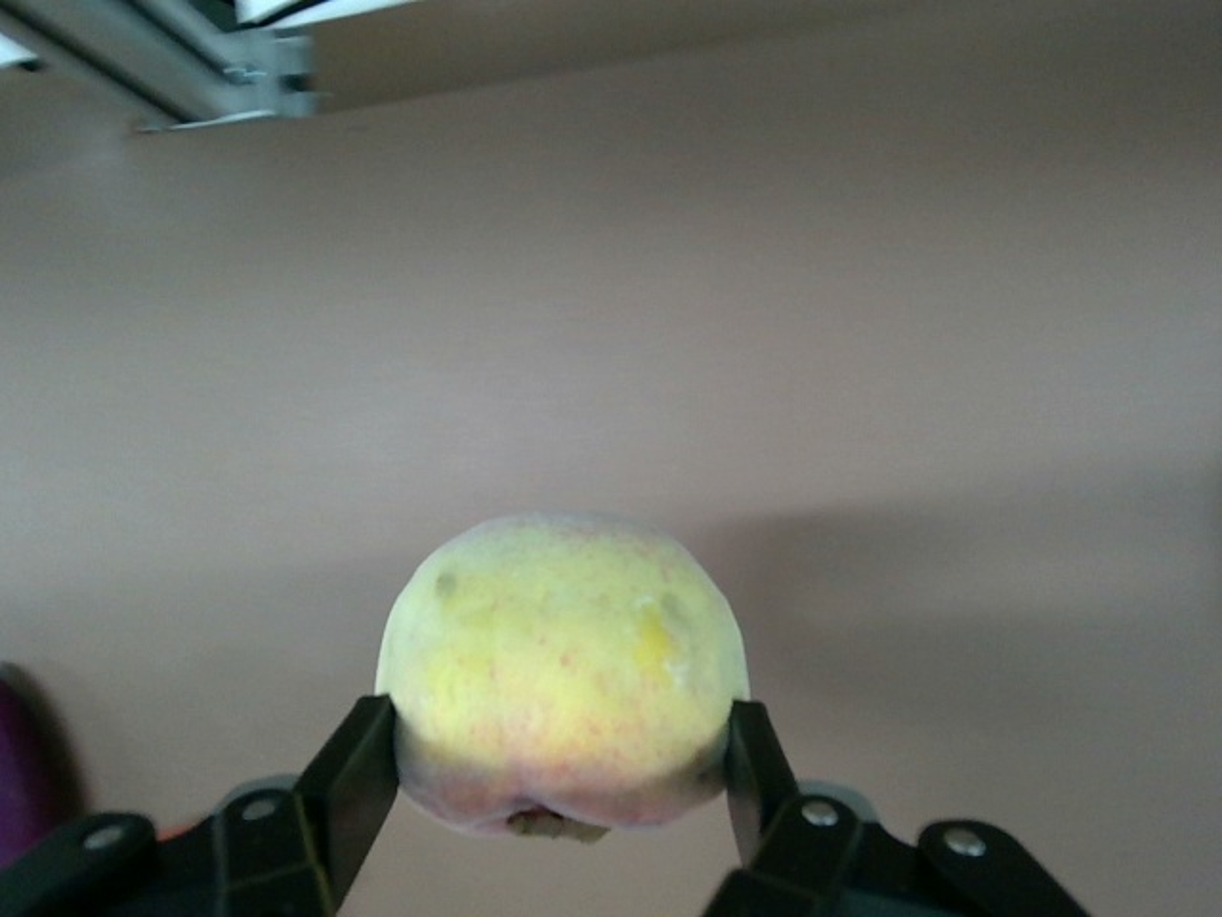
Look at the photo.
* **the peach located at <562, 663> width (real):** 7.6 centimeters
* **viewer distance to the peach located at <562, 663>:** 13.8 centimeters
